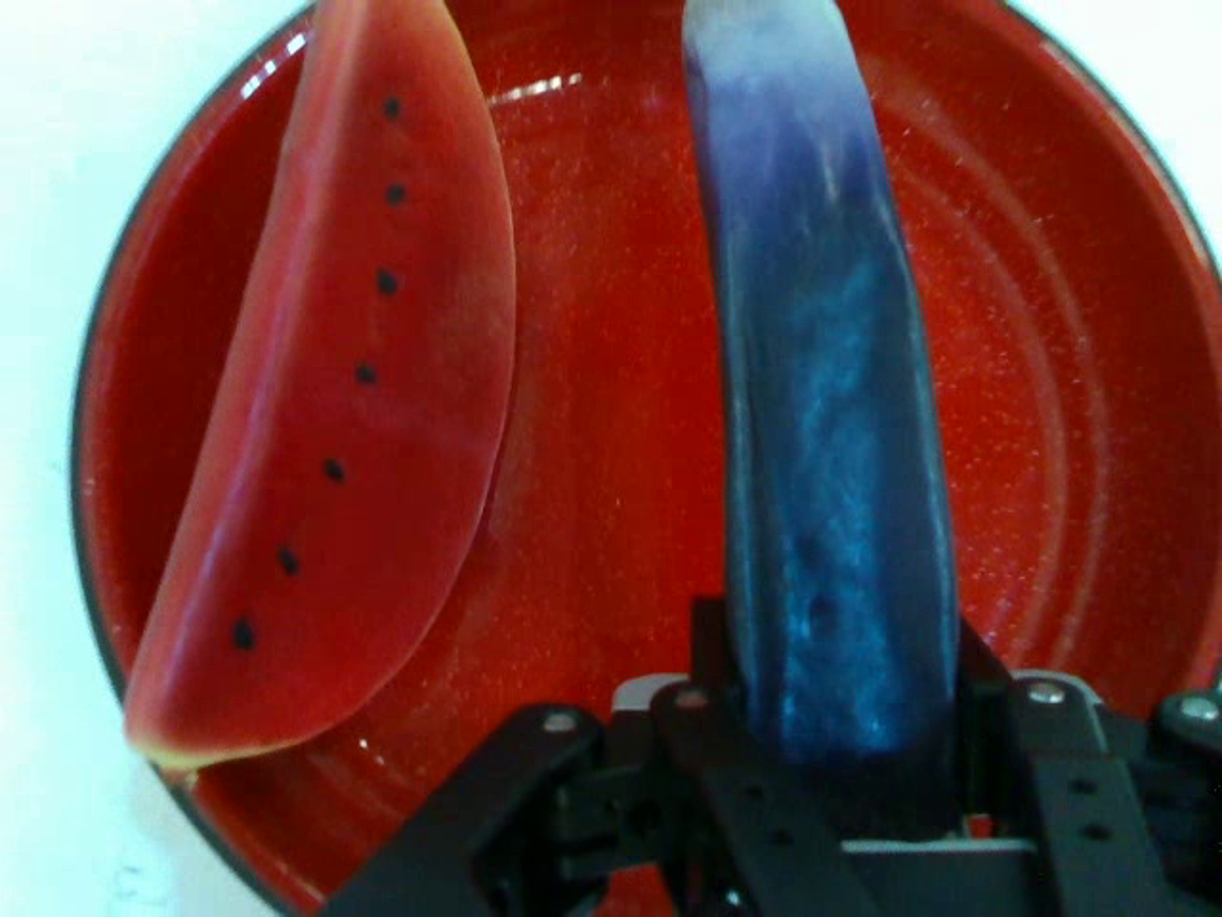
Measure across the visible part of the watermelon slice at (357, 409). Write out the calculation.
True size ≈ 13.9 cm
Edge pixels: (262, 752), (461, 40)
Size in the image = √((461 − 262)² + (752 − 40)²) = 739 px
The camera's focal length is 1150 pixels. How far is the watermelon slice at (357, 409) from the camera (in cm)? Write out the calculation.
Distance = focal length × true size / size in the image = 1150 × 13.9 / 739 = 21.6 cm
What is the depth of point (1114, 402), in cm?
25.6
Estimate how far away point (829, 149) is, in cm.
15.2
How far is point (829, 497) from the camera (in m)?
0.148
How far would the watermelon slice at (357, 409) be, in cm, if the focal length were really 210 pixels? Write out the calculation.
Distance = focal length × true size / size in the image = 210 × 13.9 / 739 = 3.9 cm
